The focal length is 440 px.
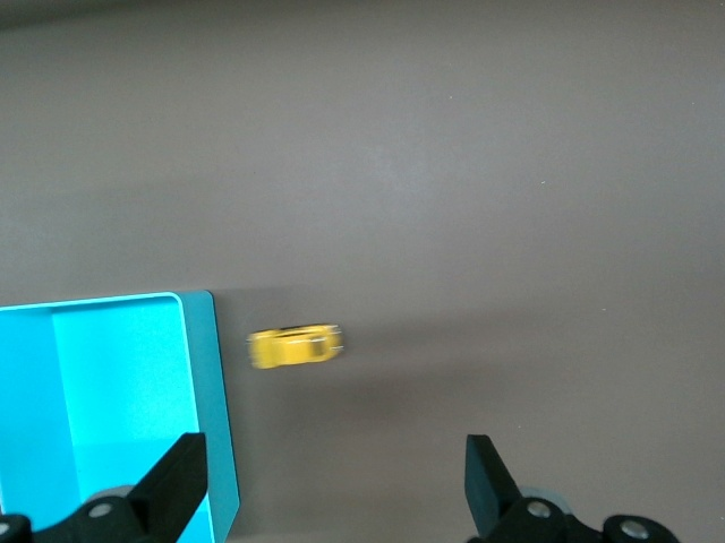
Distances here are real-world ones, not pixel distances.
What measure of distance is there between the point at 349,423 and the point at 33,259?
0.468 m

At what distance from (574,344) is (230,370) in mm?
440

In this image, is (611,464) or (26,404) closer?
(26,404)

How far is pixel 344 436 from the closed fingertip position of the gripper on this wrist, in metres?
0.434

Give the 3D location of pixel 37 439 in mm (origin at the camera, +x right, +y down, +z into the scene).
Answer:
(-399, 198, 529)

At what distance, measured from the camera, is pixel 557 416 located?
1.819ft

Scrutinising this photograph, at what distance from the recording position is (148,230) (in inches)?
22.05

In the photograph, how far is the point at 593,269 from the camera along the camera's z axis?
0.535 metres

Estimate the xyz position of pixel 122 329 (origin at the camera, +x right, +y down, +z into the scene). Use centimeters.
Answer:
(-31.7, 7.0, 56.9)

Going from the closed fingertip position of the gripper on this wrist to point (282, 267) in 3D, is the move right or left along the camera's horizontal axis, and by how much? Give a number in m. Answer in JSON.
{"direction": "left", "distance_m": 0.095}

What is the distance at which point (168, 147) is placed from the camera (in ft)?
1.801

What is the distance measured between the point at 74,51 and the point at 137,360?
39.8 cm

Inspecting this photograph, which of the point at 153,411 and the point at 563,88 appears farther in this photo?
the point at 153,411

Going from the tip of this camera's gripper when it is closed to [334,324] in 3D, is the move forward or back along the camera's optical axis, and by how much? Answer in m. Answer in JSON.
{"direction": "forward", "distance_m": 0.394}

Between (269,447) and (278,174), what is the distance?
0.355m

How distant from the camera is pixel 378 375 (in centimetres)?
56.2

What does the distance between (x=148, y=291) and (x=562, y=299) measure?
526mm

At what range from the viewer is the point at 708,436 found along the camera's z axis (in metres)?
0.547

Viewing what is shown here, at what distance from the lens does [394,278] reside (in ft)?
1.801

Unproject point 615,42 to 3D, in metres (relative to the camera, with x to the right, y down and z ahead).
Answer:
(0.292, -0.274, 0.509)

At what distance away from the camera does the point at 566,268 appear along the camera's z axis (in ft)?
1.761

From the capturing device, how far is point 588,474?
55.9 cm

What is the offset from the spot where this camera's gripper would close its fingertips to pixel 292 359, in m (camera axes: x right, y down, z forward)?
(-0.073, 0.032, 0.336)

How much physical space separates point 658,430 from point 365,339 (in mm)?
388
